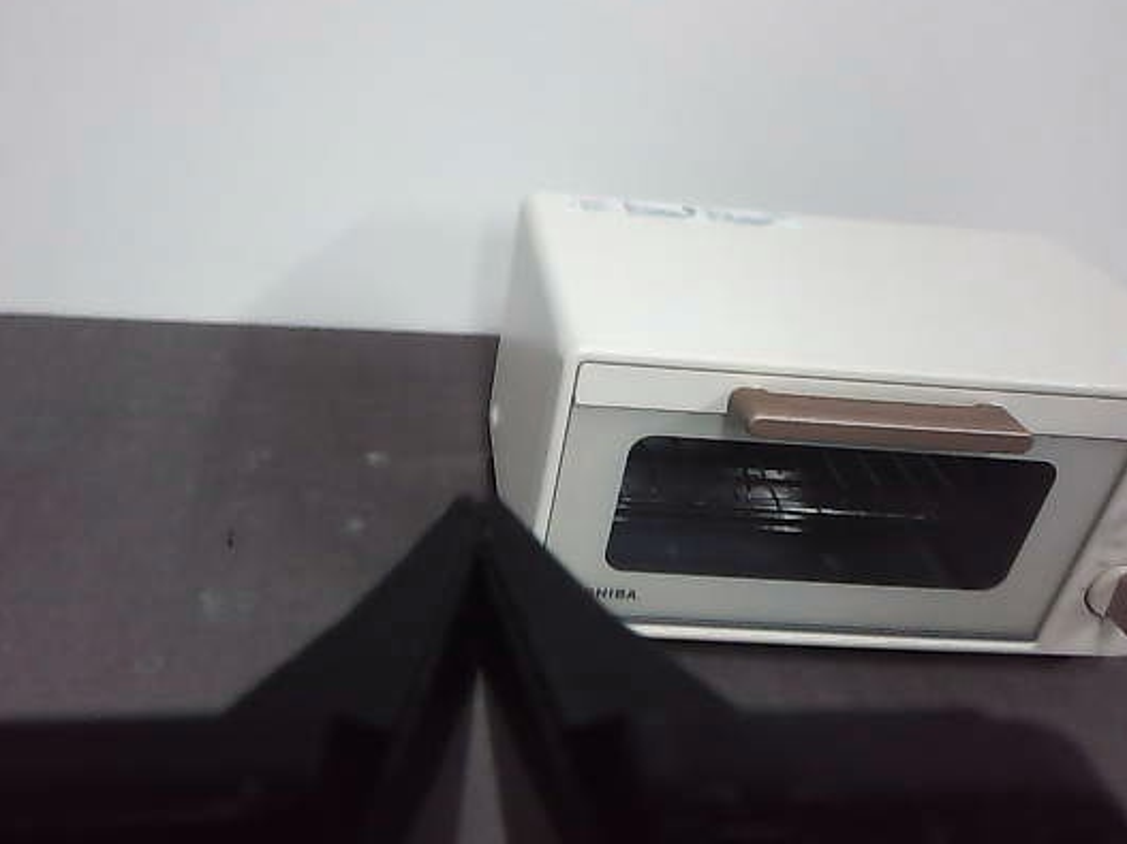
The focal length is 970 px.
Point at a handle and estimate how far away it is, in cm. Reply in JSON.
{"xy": [770, 415], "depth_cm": 43.4}
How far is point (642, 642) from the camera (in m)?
0.09
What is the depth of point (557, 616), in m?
0.10
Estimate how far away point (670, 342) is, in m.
0.46
